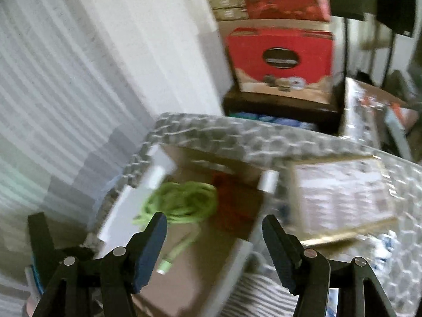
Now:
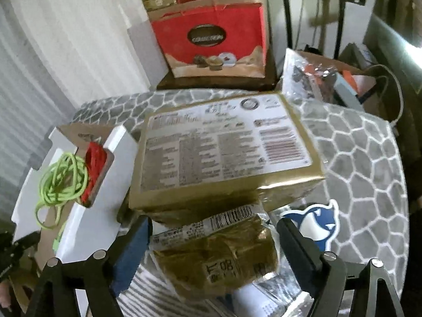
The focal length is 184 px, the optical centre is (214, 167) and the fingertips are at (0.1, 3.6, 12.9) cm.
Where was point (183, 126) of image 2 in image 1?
[327, 181]
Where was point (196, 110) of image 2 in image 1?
[332, 168]
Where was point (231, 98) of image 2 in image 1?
[351, 160]
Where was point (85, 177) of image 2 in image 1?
[210, 203]
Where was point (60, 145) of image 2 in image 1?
[161, 164]
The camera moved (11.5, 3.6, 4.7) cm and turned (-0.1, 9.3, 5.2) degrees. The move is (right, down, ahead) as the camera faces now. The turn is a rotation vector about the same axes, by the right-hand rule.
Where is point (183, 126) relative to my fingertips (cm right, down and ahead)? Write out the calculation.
Same point in image 1: (327, 181)
Lens distortion: too large to triangulate
Depth by eye ≈ 13.9 cm
Right of the camera = (x - centre x) × depth / focal length = (183 - 214) × 13.9 / 184 = -2.3 cm
Down from the camera = (y - centre y) × depth / focal length = (126 - 167) × 13.9 / 184 = -3.1 cm
Offset = (right, down, depth) - fingertips = (-2.3, -3.1, 13.9) - (0.1, 3.6, 12.9) = (-2.4, -6.7, 1.0) cm
Would closing now pinch that exact spot? no
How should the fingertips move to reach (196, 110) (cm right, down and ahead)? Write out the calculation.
Same point in image 1: (332, 168)
Lens distortion: too large to triangulate
Depth by eye ≈ 14.7 cm
Right of the camera ≈ -1.5 cm
Down from the camera ≈ -4.7 cm
Offset = (right, down, depth) - fingertips = (-1.5, -4.7, 14.7) - (0.1, 3.6, 12.9) = (-1.6, -8.3, 1.8) cm
Would closing now pinch that exact spot? no
